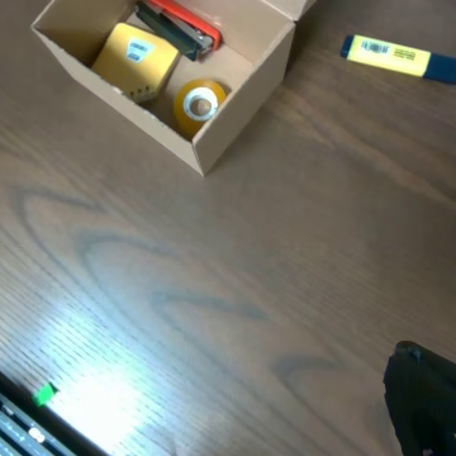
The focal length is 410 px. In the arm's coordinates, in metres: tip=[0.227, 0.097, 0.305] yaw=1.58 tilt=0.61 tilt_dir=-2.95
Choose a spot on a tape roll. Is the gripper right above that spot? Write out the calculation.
Tape roll: pixel (202, 95)
Where the gripper would land: (224, 317)
Offset right in the image ≈ -0.021 m
Offset up in the image ≈ 0.223 m
Image right, in the arm's axes = (cos(yaw), sin(yaw)) = (cos(1.58), sin(1.58)) = (-0.009, 1.000)
Image up, in the arm's axes = (-sin(yaw), cos(yaw)) = (-1.000, -0.009)
Move = offset right × image right + offset up × image up = -0.021 × (-0.009, 1.000) + 0.223 × (-1.000, -0.009) = (-0.223, -0.023) m
Goal = tip + move = (0.227, 0.097) + (-0.223, -0.023) = (0.004, 0.074) m
Length of the move = √((-0.223)² + (-0.023)²) = 0.224 m
Lined up (within 0.02 m)? 0.224 ≥ 0.02, so no
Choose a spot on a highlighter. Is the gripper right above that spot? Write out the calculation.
Highlighter: pixel (376, 52)
Where the gripper would land: (224, 317)
Offset right in the image ≈ 0.154 m
Offset up in the image ≈ 0.262 m
Image right, in the arm's axes = (cos(yaw), sin(yaw)) = (cos(1.58), sin(1.58)) = (-0.009, 1.000)
Image up, in the arm's axes = (-sin(yaw), cos(yaw)) = (-1.000, -0.009)
Move = offset right × image right + offset up × image up = 0.154 × (-0.009, 1.000) + 0.262 × (-1.000, -0.009) = (-0.263, 0.152) m
Goal = tip + move = (0.227, 0.097) + (-0.263, 0.152) = (-0.036, 0.249) m
Length of the move = √((-0.263)² + 0.152²) = 0.304 m
Lined up (within 0.02 m)? 0.304 ≥ 0.02, so no
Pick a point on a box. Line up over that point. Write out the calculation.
Box: pixel (75, 24)
Where the gripper would land: (224, 317)
Offset right in the image ≈ -0.142 m
Offset up in the image ≈ 0.283 m
Image right, in the arm's axes = (cos(yaw), sin(yaw)) = (cos(1.58), sin(1.58)) = (-0.009, 1.000)
Image up, in the arm's axes = (-sin(yaw), cos(yaw)) = (-1.000, -0.009)
Move = offset right × image right + offset up × image up = -0.142 × (-0.009, 1.000) + 0.283 × (-1.000, -0.009) = (-0.282, -0.145) m
Goal = tip + move = (0.227, 0.097) + (-0.282, -0.145) = (-0.055, -0.048) m
Length of the move = √((-0.282)² + (-0.145)²) = 0.317 m
Lined up before moving (within 0.02 m)? 0.317 ≥ 0.02, so no
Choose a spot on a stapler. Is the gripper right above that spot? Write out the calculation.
Stapler: pixel (193, 36)
Where the gripper would land: (224, 317)
Offset right in the image ≈ -0.029 m
Offset up in the image ≈ 0.286 m
Image right, in the arm's axes = (cos(yaw), sin(yaw)) = (cos(1.58), sin(1.58)) = (-0.009, 1.000)
Image up, in the arm's axes = (-sin(yaw), cos(yaw)) = (-1.000, -0.009)
Move = offset right × image right + offset up × image up = -0.029 × (-0.009, 1.000) + 0.286 × (-1.000, -0.009) = (-0.286, -0.032) m
Goal = tip + move = (0.227, 0.097) + (-0.286, -0.032) = (-0.059, 0.065) m
Length of the move = √((-0.286)² + (-0.032)²) = 0.288 m
Lined up (within 0.02 m)? 0.288 ≥ 0.02, so no
